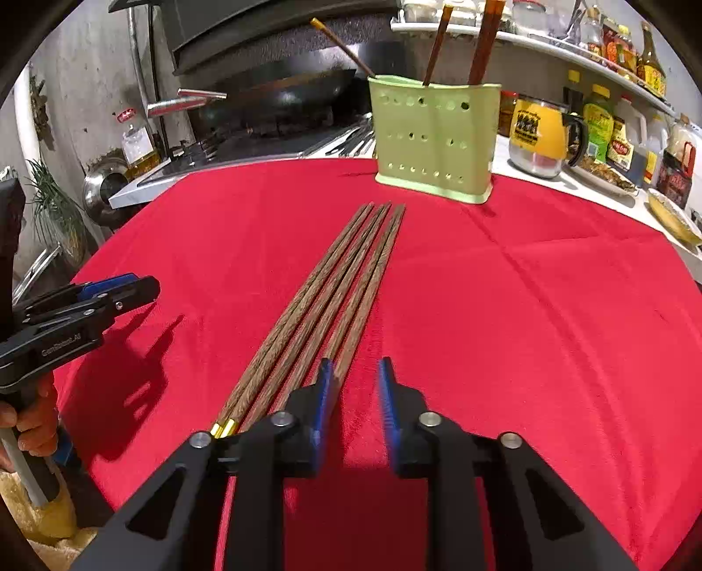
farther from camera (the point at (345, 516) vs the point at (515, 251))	The point at (515, 251)
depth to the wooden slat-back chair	No wooden slat-back chair visible
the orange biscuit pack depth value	No orange biscuit pack in view
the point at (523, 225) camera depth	232 mm
